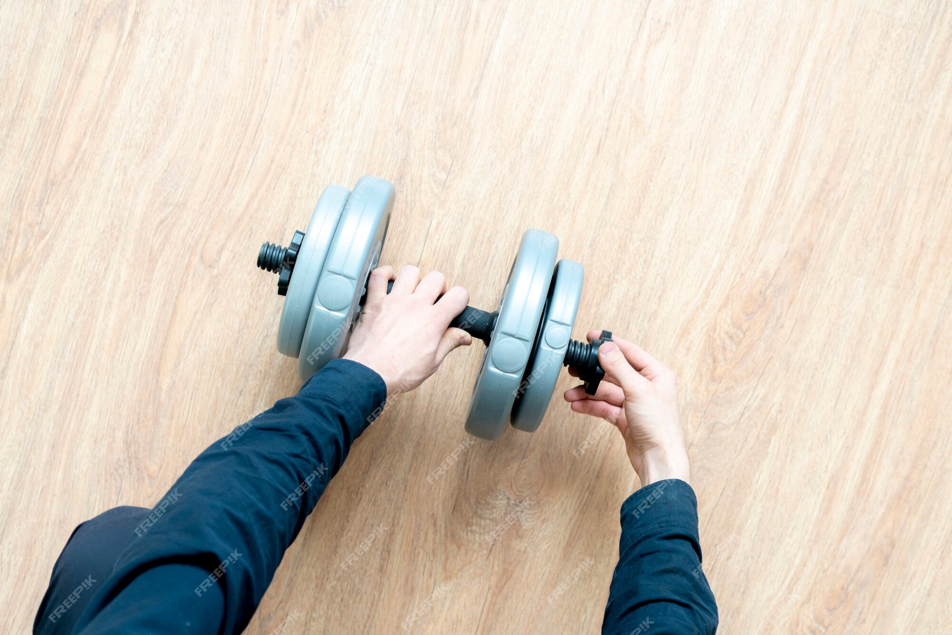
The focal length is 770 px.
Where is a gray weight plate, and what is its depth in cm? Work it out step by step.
Location: (512, 334)
Endpoints: (481, 437), (544, 231)
Apparent size = √((544 − 481)² + (437 − 231)²) = 215 px
True size ≈ 20.9 cm
Depth = focal length × true size ÷ apparent size = 770 × 20.9 ÷ 215 = 74.9 cm
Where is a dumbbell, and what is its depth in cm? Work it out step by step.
Location: (503, 330)
Endpoints: (261, 247), (603, 373)
Apparent size = √((603 − 261)² + (373 − 247)²) = 364 px
True size ≈ 35.7 cm
Depth = focal length × true size ÷ apparent size = 770 × 35.7 ÷ 364 = 75.5 cm
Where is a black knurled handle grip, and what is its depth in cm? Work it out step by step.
Location: (465, 319)
Endpoints: (364, 293), (491, 327)
Apparent size = √((491 − 364)² + (327 − 293)²) = 131 px
True size ≈ 14.0 cm
Depth = focal length × true size ÷ apparent size = 770 × 14.0 ÷ 131 = 82.3 cm
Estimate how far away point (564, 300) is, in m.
0.759
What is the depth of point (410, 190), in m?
0.919
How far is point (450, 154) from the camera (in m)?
0.922
